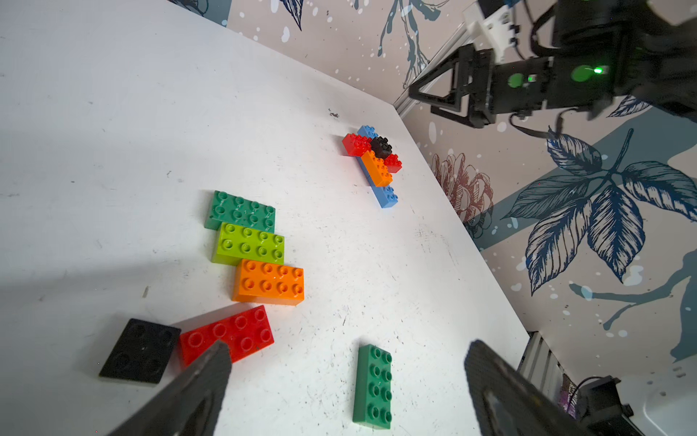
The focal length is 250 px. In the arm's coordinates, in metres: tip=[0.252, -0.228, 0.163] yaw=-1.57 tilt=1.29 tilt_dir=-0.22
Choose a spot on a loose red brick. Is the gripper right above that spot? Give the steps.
Loose red brick: pixel (241, 331)
Where the gripper would land: (225, 401)
Gap right in the picture ~ -0.007 m, after correcting for the viewing angle (in raw pixels, the point is right of the landing spot)
Gap up in the picture ~ 0.040 m
Picture right, in the arm's axes = (cos(yaw), sin(yaw)) = (cos(-1.57), sin(-1.57)) = (0.001, -1.000)
Picture up, in the arm's axes = (-sin(yaw), cos(yaw)) = (1.000, 0.001)
Move = gap right * picture right + gap up * picture up = -0.007 * (0.001, -1.000) + 0.040 * (1.000, 0.001) = (0.040, 0.007) m
Goal = tip + move = (0.252, -0.228) + (0.040, 0.007) = (0.292, -0.221) m
Distance to move = sqrt(0.040**2 + 0.007**2) = 0.041 m
Lined up (within 0.02 m)? 0.041 >= 0.02, so no
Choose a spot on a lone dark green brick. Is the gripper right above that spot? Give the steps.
Lone dark green brick: pixel (372, 385)
Where the gripper would land: (225, 401)
Gap right in the picture ~ 0.130 m
Gap up in the picture ~ 0.019 m
Picture right, in the arm's axes = (cos(yaw), sin(yaw)) = (cos(-1.57), sin(-1.57)) = (0.001, -1.000)
Picture up, in the arm's axes = (-sin(yaw), cos(yaw)) = (1.000, 0.001)
Move = gap right * picture right + gap up * picture up = 0.130 * (0.001, -1.000) + 0.019 * (1.000, 0.001) = (0.019, -0.130) m
Goal = tip + move = (0.252, -0.228) + (0.019, -0.130) = (0.271, -0.358) m
Distance to move = sqrt(0.019**2 + (-0.130)**2) = 0.131 m
Lined up (within 0.02 m)? 0.131 >= 0.02, so no
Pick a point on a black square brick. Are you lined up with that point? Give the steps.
Black square brick: pixel (142, 351)
Where the gripper would land: (225, 401)
Gap right in the picture ~ -0.065 m
Gap up in the picture ~ 0.017 m
Picture right, in the arm's axes = (cos(yaw), sin(yaw)) = (cos(-1.57), sin(-1.57)) = (0.001, -1.000)
Picture up, in the arm's axes = (-sin(yaw), cos(yaw)) = (1.000, 0.001)
Move = gap right * picture right + gap up * picture up = -0.065 * (0.001, -1.000) + 0.017 * (1.000, 0.001) = (0.017, 0.065) m
Goal = tip + move = (0.252, -0.228) + (0.017, 0.065) = (0.269, -0.163) m
Distance to move = sqrt(0.017**2 + 0.065**2) = 0.067 m
Lined up (within 0.02 m)? 0.067 >= 0.02, so no
